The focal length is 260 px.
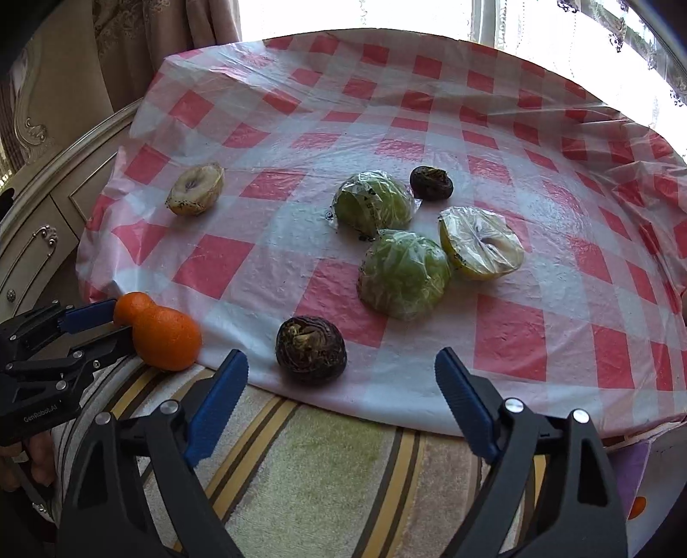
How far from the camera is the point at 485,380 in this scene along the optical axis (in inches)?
3.16

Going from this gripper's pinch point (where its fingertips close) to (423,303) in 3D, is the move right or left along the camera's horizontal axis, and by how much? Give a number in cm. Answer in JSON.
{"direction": "right", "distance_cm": 4.5}

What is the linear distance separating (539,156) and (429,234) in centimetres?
33.7

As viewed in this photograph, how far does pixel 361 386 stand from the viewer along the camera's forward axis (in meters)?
0.136

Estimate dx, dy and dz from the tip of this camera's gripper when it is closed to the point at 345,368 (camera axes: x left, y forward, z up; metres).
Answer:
(0.000, 0.013, -0.012)

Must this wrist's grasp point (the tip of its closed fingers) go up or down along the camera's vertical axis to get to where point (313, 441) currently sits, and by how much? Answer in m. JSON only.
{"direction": "down", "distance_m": 0.039}

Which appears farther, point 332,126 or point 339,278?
point 332,126

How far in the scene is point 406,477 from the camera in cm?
9.5

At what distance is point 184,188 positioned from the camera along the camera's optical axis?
0.219 m

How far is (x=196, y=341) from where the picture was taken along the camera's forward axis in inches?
5.55

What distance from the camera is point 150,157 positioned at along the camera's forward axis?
283mm

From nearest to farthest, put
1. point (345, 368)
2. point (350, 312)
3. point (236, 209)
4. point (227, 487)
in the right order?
1. point (227, 487)
2. point (345, 368)
3. point (350, 312)
4. point (236, 209)

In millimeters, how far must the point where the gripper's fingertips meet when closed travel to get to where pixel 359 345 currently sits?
24

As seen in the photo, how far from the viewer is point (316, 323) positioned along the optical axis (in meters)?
0.139

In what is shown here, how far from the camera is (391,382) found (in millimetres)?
136

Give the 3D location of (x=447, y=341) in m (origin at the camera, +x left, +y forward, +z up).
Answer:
(-0.063, 0.149, -0.036)

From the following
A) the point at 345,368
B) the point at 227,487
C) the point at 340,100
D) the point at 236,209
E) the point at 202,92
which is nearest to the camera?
the point at 227,487

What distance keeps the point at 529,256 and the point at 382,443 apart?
0.615 ft

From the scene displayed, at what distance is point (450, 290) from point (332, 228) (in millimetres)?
103

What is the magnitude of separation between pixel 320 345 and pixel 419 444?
0.240 ft

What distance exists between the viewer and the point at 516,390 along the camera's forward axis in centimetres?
12.4

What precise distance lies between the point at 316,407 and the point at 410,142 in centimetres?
32.6

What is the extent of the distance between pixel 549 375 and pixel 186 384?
22.7cm

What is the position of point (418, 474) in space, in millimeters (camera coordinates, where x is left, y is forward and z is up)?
(-36, 96, -90)

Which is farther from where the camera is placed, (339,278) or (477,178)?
(477,178)

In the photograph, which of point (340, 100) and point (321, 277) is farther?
point (340, 100)

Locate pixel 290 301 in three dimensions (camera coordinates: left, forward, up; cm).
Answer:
(3.4, 17.1, -1.3)
